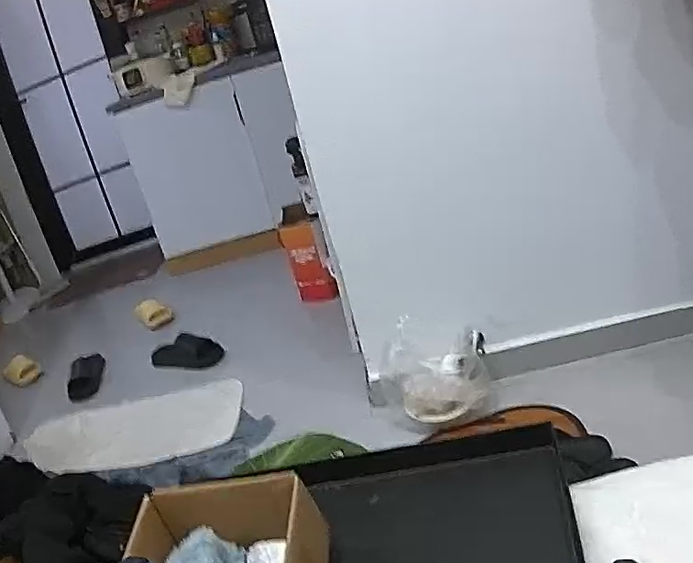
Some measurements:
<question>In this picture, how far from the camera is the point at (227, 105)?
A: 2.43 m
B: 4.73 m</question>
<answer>A: 2.43 m</answer>
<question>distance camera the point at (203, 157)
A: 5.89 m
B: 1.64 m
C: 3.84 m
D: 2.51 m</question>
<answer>D: 2.51 m</answer>
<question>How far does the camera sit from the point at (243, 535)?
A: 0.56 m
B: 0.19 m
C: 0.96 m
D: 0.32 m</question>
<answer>A: 0.56 m</answer>
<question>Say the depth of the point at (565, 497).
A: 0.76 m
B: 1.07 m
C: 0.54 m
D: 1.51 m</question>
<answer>C: 0.54 m</answer>
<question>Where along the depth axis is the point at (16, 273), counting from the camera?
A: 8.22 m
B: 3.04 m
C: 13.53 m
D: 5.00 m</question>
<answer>B: 3.04 m</answer>
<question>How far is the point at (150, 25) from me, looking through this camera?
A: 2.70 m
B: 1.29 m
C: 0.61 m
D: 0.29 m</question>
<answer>A: 2.70 m</answer>
